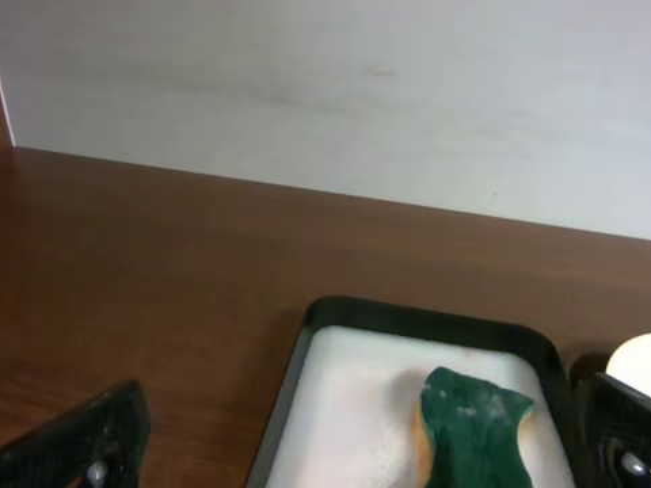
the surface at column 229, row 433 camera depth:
0.277 metres
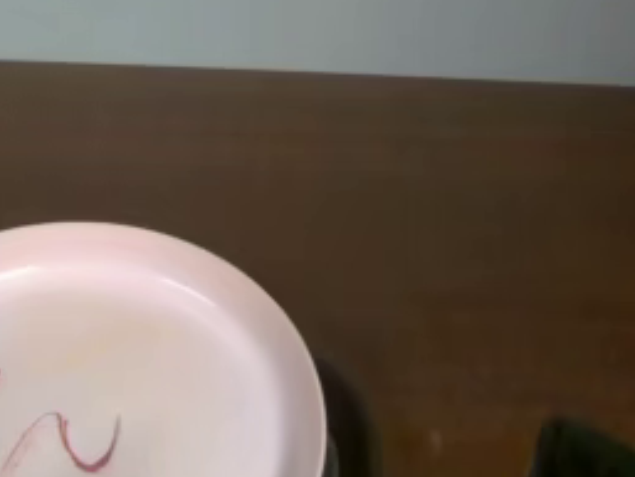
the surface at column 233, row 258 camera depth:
0.399 metres
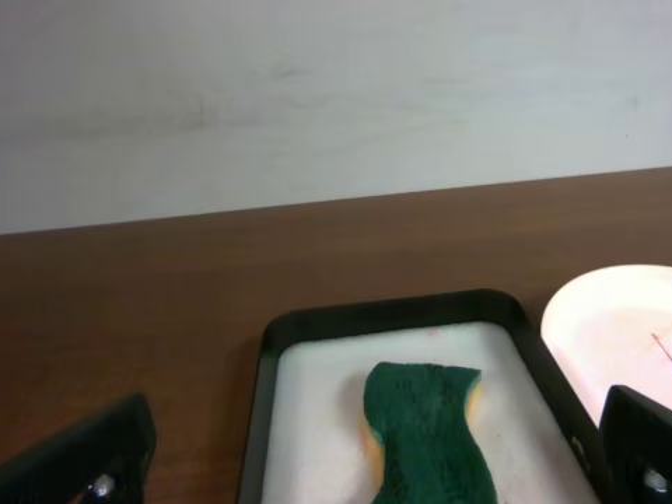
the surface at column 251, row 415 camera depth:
0.286 metres
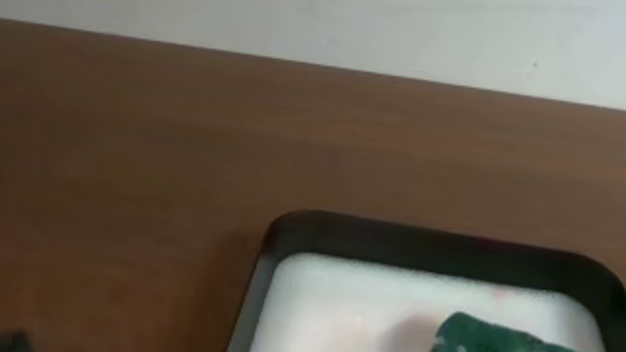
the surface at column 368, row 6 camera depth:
0.561 metres
